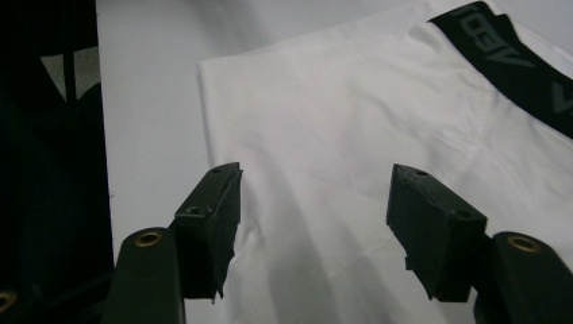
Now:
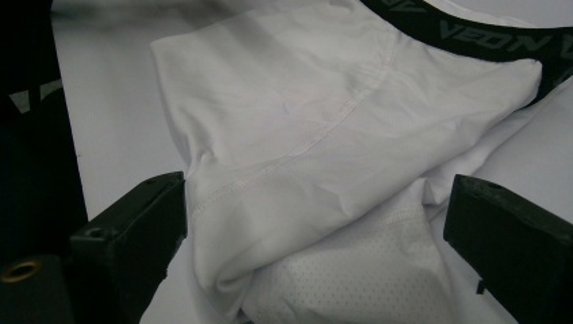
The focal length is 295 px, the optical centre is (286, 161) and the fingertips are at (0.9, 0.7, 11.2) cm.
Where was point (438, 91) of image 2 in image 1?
[547, 192]
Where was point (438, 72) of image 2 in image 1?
[547, 162]
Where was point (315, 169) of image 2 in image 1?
[385, 284]
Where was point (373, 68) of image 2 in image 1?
[460, 139]
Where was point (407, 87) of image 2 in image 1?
[504, 177]
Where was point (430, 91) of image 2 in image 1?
[536, 190]
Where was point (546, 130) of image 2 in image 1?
out of view
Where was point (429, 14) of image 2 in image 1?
[537, 71]
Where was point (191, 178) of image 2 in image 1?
[235, 268]
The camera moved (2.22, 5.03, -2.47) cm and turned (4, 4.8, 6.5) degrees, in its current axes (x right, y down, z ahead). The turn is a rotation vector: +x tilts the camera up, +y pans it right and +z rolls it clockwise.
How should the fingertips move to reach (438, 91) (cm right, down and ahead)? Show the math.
Match in image 1: (547, 192)
Lens distortion: small
Corrected for the turn = (547, 192) rotated by (-4, -4.8, -6.5) degrees = (510, 183)
Parallax in y = 183 - 91 = 92 px
Pixels from centre = 183 - 161 = 22 px
Depth = (focal length * move down - pixels from centre * move ahead) / parallax = (295 * 5.03 - 22 * (-2.47)) / 92 = (1483.85 - (-54.34)) / 92 = 1538.19 / 92 = 16.7 cm
Right of the camera ≈ 8.8 cm
Down from the camera ≈ -4.0 cm
Offset = (right, down, depth) - fingertips = (8.8, -4.0, 16.7) - (0.9, 0.7, 11.2) = (7.9, -4.7, 5.5) cm
Between the fingers? no
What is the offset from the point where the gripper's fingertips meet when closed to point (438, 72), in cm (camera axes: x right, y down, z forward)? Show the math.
Match in image 1: (547, 162)
Lens distortion: small
Corrected for the turn = (547, 162) rotated by (-4, -4.8, -6.5) degrees = (505, 156)
Parallax in y = 156 - 72 = 84 px
Pixels from centre = 156 - 161 = -5 px
Depth = (focal length * move down - pixels from centre * move ahead) / parallax = (295 * 5.03 - (-5) * (-2.47)) / 84 = (1483.85 - 12.35) / 84 = 1471.5 / 84 = 17.5 cm
Right of the camera = (x - centre x) * depth / focal length = (438 - 286) * 17.5 / 295 = 9.0 cm
Down from the camera = (y - centre y) * depth / focal length = (72 - 161) * 17.5 / 295 = -5.3 cm
Offset = (right, down, depth) - fingertips = (9.0, -5.3, 17.5) - (0.9, 0.7, 11.2) = (8.1, -6.0, 6.3) cm
Between the fingers? no
